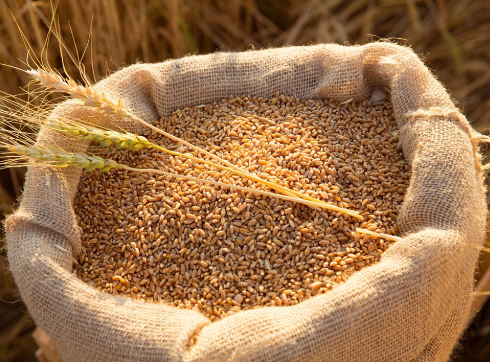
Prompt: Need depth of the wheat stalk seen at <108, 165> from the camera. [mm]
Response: Roughly 530mm from the viewpoint.

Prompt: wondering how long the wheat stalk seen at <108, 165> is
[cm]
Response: 23.0cm or so.

